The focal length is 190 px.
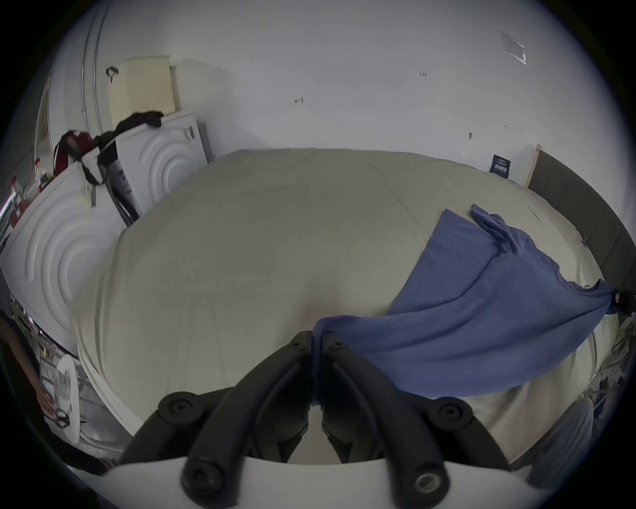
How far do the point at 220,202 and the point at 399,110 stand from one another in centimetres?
94.3

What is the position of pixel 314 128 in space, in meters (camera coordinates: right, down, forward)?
(-0.023, -0.679, 0.860)

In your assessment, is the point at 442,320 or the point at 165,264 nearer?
the point at 442,320

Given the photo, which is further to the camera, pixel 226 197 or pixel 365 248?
pixel 226 197

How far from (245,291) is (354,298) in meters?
0.152

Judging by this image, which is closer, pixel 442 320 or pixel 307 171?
pixel 442 320

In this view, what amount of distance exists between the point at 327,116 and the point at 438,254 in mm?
906

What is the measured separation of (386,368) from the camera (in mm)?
165

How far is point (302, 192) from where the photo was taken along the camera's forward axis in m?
0.454

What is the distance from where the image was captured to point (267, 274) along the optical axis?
0.895 ft

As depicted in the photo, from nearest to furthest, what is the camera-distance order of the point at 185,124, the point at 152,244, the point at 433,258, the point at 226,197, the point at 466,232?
1. the point at 433,258
2. the point at 466,232
3. the point at 152,244
4. the point at 226,197
5. the point at 185,124

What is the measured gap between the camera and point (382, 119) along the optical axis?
0.767m

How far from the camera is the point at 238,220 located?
0.380 m

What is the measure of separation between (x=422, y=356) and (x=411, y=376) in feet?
0.087

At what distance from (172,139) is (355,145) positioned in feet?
3.128

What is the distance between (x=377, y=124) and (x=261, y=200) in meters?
0.789

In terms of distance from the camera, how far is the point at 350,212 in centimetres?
37.8

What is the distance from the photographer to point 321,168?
57.8cm

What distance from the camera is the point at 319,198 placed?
42.5 centimetres

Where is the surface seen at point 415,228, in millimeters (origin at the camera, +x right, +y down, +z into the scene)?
(188, -52, 333)

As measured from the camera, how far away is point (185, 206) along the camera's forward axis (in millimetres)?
462

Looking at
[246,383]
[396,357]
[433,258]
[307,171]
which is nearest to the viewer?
[246,383]

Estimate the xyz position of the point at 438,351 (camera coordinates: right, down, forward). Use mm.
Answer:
(138, 111, 170)
